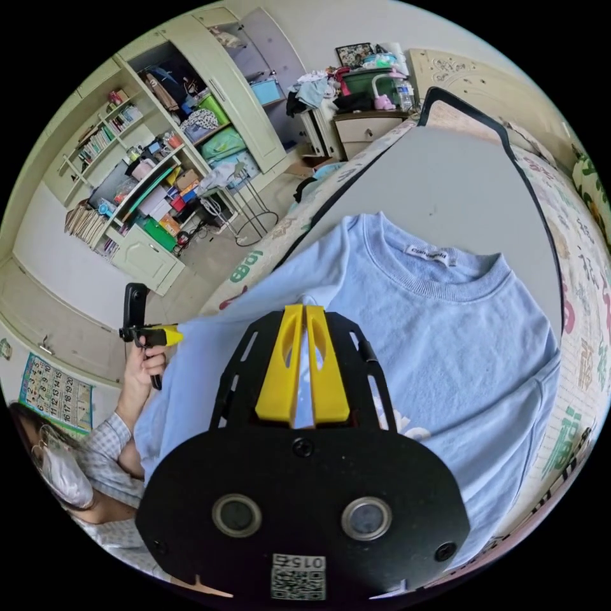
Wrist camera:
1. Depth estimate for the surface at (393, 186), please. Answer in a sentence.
Relative to the camera, the surface at (393, 186) sits at a depth of 0.271 meters.
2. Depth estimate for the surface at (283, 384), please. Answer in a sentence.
Relative to the camera, the surface at (283, 384) sits at a depth of 0.069 meters.
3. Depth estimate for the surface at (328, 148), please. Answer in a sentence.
Relative to the camera, the surface at (328, 148) sits at a depth of 1.143 meters.
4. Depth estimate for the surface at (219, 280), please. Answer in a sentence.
Relative to the camera, the surface at (219, 280) sits at a depth of 1.187 meters.
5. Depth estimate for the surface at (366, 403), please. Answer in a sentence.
Relative to the camera, the surface at (366, 403) sits at a depth of 0.060 meters.
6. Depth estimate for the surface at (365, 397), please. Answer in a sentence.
Relative to the camera, the surface at (365, 397) sits at a depth of 0.062 meters.
